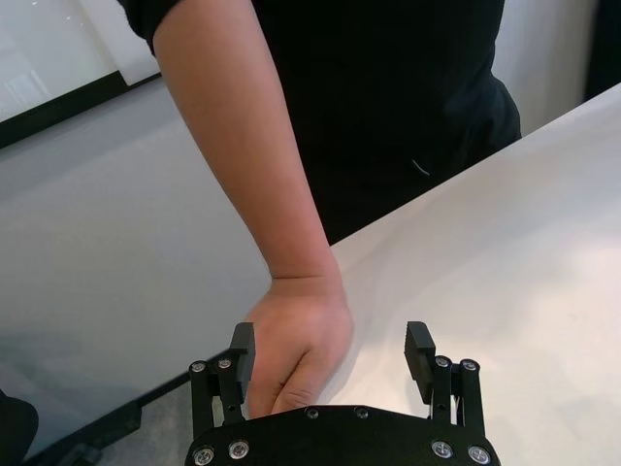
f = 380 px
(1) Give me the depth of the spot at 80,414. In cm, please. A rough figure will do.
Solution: I'd say 142 cm.
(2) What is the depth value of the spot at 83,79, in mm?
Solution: 980 mm from the camera.
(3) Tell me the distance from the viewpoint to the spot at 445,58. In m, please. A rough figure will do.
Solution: 0.40 m, roughly.
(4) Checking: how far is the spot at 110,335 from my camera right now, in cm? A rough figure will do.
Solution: Depth: 132 cm.
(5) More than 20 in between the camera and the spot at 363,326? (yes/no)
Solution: no
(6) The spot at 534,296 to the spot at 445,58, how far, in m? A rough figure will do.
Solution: Approximately 0.27 m.
